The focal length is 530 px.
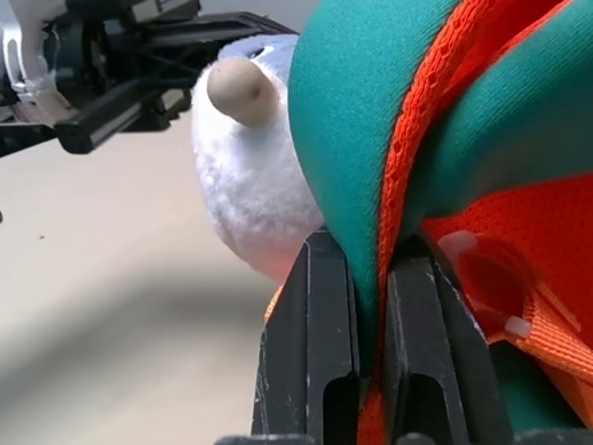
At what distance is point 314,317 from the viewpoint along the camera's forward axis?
0.291 feet

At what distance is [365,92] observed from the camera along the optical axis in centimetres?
9.0

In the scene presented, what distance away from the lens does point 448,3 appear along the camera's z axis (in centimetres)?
8.7

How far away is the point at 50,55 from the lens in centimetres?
26.0

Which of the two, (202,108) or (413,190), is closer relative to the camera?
(413,190)

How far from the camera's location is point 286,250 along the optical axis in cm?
14.8

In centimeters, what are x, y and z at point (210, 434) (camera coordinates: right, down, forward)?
(-4.6, 11.2, 27.9)

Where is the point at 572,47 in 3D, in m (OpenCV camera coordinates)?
(0.045, -0.028, 0.082)

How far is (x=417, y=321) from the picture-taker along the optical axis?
0.087 m

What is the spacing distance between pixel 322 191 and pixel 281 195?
1.47 inches

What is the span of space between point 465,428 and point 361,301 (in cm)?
3.5

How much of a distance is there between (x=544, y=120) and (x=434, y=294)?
36 millimetres

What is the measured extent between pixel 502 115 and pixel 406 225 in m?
0.027

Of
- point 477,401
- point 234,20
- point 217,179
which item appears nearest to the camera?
point 477,401

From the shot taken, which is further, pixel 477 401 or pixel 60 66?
pixel 60 66

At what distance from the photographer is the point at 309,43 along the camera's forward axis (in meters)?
0.100

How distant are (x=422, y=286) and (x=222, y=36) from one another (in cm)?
19.9

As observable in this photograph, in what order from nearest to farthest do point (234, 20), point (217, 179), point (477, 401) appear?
point (477, 401) < point (217, 179) < point (234, 20)

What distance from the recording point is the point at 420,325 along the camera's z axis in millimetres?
86

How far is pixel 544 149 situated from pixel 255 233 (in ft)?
0.265

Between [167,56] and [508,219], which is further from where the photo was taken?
[167,56]

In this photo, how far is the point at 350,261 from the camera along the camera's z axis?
0.103 m

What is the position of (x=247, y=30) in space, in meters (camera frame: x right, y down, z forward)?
(-0.024, -0.092, 0.248)
